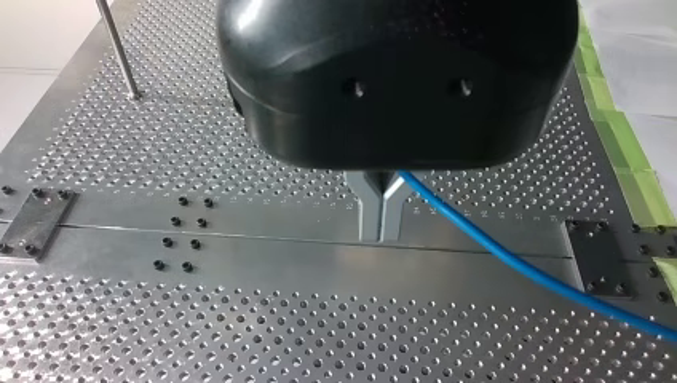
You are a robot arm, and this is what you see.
Measured from the camera, the closer of pixel (90, 110) and pixel (35, 40) is pixel (90, 110).
Pixel (90, 110) lies at a distance from pixel (240, 327) of about 412 millimeters.
Pixel (136, 177) has a depth from the camera of 600 millimeters.
In camera coordinates, pixel (240, 327) has a depth of 474 millimeters.
Judging by eye, pixel (288, 324) is 477 millimeters from the camera.
The distance between the lens and pixel (385, 311) is 488 millimeters.
The distance of pixel (288, 324) from pixel (621, 278) is about 354 millimeters.
